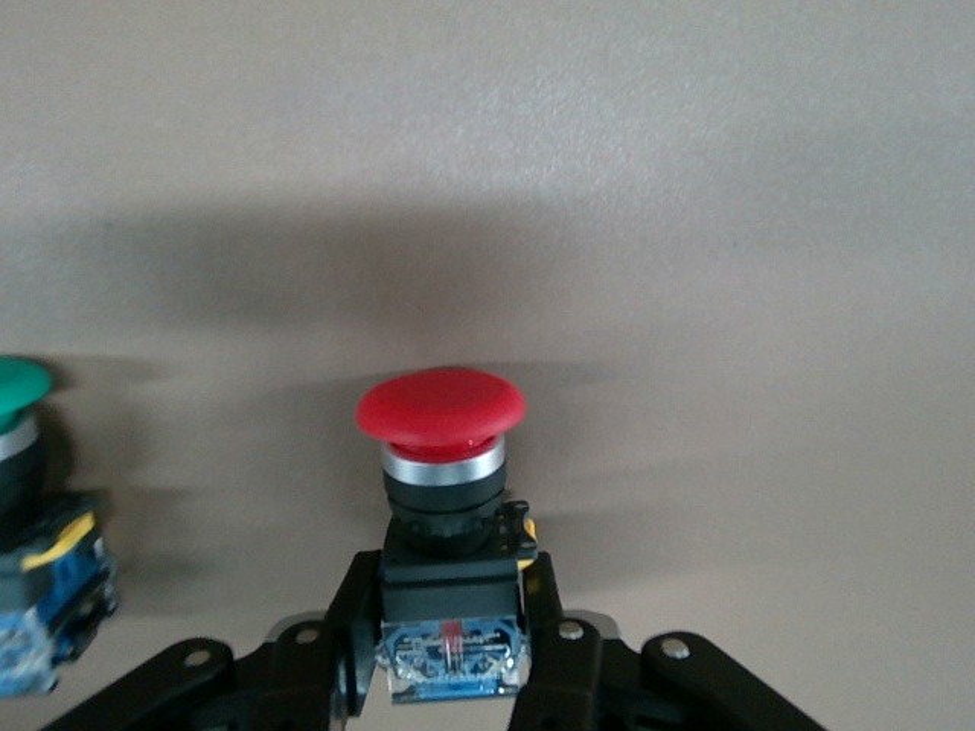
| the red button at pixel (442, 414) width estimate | 37 millimetres |
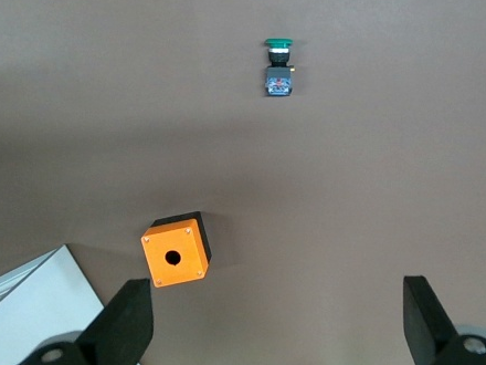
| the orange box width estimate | 85 millimetres |
